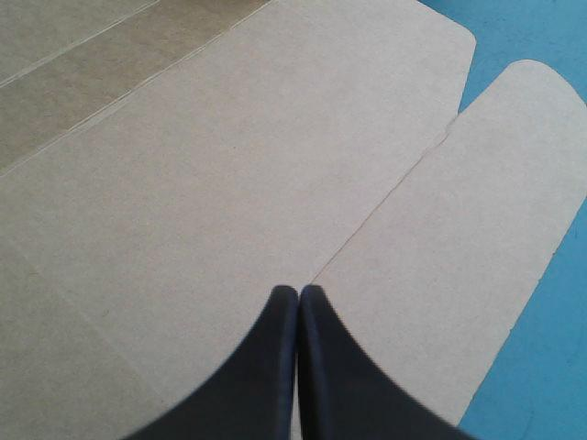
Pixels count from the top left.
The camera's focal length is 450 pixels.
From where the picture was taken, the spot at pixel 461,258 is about 27 cm away.
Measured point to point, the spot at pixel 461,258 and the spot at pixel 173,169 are 19 cm apart.
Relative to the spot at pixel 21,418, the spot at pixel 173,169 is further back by 9 cm.
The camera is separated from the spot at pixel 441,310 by 25 cm.
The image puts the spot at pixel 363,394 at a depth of 7 cm.
